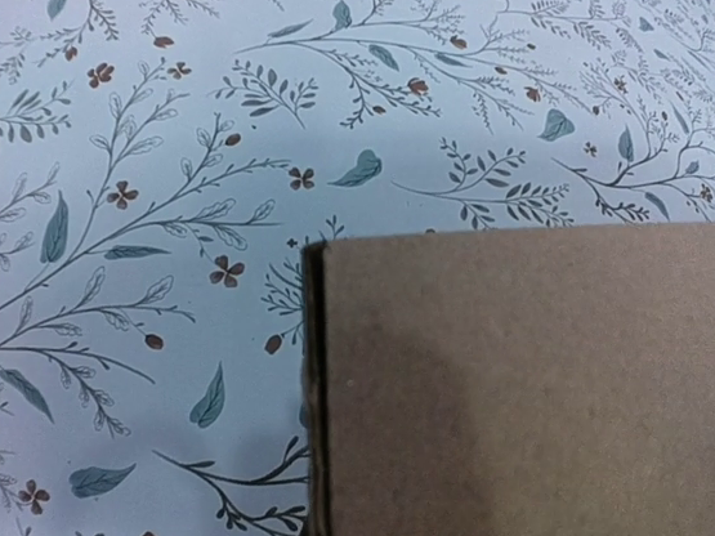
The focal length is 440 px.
For the log: distance between pixel (121,47) and pixel (403,111)? Measure in cm.

16.3

Estimate the distance from the camera to pixel (112,452). Measure in cm.

14.7

For my depth test, please say which of pixel (121,209) and pixel (434,139) is the farther object.

pixel (434,139)

At what distance from the camera does pixel (121,47) appear? Measure in cm.

20.1

Work out how far pixel (141,103) is from the camera's viewpoint. Measure in cm.

19.3

Find the distance between pixel (403,111) and the camera. Measure in cm.

21.9

